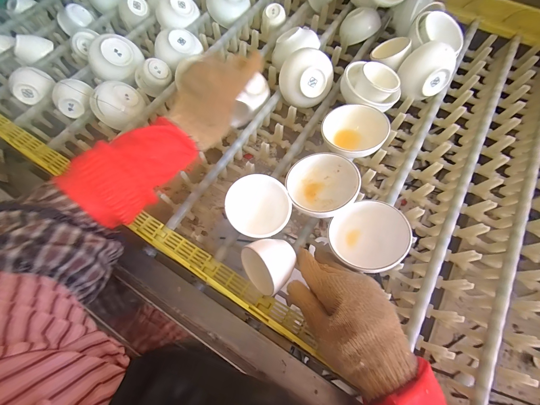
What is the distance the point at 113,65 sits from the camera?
0.554 m

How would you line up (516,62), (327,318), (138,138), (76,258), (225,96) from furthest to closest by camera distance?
1. (516,62)
2. (225,96)
3. (138,138)
4. (327,318)
5. (76,258)

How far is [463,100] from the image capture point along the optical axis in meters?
0.537

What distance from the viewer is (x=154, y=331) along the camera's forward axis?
0.338m

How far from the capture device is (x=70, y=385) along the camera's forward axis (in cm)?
16.3

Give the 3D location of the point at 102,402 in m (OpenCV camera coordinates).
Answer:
(-0.116, 0.138, 0.166)

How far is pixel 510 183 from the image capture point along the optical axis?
18.88 inches

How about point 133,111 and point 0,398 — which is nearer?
point 0,398

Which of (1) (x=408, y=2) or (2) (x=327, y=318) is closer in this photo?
(2) (x=327, y=318)

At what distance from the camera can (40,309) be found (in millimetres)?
187

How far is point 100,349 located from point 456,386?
1.501 ft

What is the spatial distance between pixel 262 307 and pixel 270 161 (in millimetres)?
288

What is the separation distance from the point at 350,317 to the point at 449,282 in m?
0.271

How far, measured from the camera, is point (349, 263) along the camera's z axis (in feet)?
1.135

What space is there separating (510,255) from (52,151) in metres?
0.851

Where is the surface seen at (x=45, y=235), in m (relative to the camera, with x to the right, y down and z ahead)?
(-0.212, 0.031, 0.228)

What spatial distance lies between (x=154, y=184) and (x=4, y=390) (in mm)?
235

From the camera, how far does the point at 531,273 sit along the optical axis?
0.402m

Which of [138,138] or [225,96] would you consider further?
[225,96]

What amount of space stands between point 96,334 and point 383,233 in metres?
0.373

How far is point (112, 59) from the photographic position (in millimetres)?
537

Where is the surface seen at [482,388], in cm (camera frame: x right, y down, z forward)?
(28.3, 24.8, 32.1)

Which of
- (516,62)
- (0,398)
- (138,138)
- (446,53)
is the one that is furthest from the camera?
(516,62)
